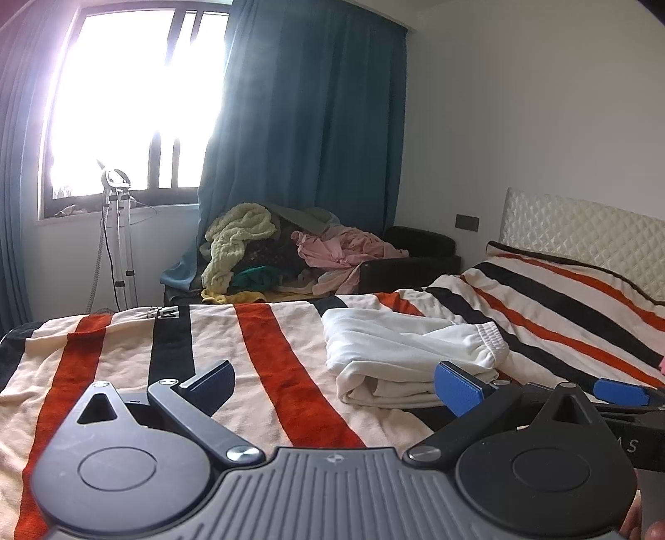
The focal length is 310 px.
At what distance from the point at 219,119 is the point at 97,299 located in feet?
4.318

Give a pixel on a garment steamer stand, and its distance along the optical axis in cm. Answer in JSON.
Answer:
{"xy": [118, 233], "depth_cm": 145.5}

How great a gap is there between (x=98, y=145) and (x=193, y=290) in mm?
1231

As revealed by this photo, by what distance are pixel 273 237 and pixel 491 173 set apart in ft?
4.393

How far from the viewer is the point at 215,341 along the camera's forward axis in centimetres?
66.2

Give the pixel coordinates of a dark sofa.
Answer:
(419, 258)

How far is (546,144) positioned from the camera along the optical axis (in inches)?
48.43

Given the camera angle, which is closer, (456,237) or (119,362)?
(119,362)

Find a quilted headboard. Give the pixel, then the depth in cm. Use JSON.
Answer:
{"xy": [582, 233], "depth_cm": 108.2}

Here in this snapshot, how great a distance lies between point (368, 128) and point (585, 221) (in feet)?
5.367

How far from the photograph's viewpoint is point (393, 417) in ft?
1.576

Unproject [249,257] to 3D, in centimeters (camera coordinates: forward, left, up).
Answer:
(151.4, 42.4, 17.8)

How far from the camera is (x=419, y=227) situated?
2.230 meters

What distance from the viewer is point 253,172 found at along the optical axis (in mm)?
1776

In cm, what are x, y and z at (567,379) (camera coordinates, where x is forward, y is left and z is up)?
(57.4, -55.8, -20.5)

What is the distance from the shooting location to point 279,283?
153.0cm

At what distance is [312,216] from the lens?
6.018 feet

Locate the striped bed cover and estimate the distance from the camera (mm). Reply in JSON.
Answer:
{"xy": [257, 357], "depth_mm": 626}

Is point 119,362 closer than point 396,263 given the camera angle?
Yes

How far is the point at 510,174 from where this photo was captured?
1.479m

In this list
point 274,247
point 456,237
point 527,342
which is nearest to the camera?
point 527,342
